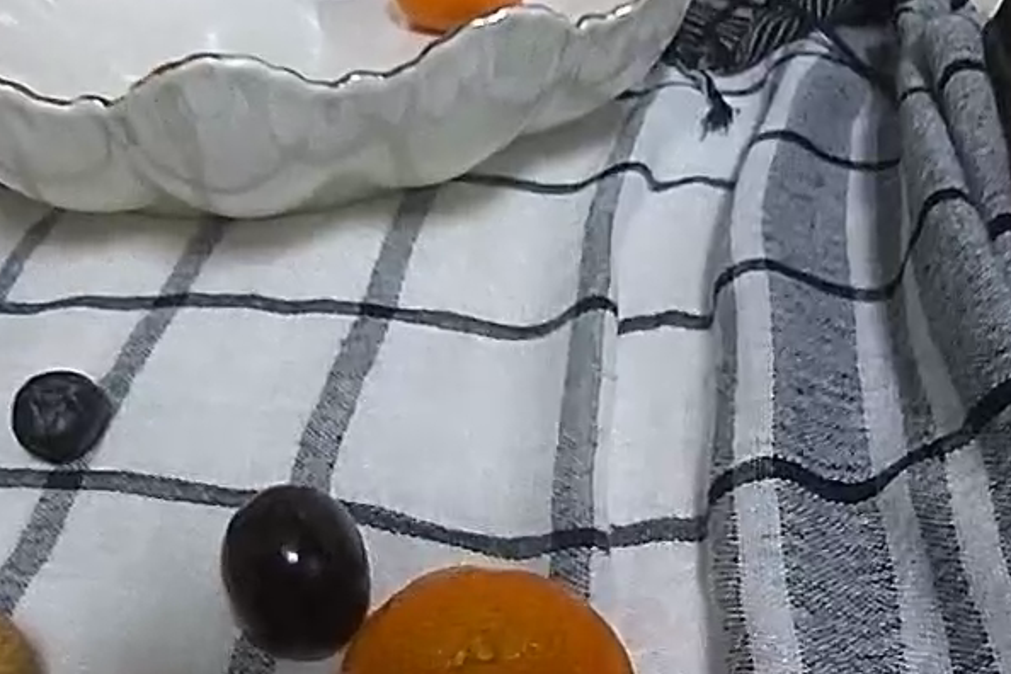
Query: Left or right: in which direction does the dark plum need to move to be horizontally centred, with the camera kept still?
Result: right
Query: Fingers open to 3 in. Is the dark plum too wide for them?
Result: nope
